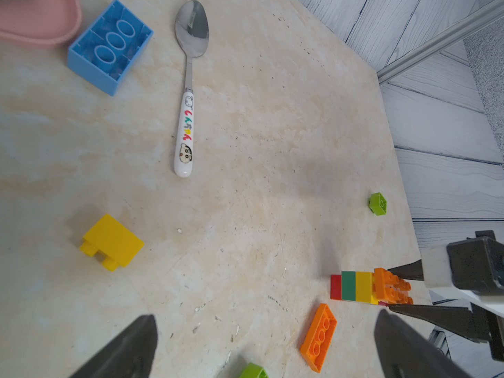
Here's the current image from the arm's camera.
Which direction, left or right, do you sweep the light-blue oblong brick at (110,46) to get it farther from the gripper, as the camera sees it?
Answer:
Left.
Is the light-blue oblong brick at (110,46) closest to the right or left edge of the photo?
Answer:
Left.
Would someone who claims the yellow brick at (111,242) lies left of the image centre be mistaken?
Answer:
No.
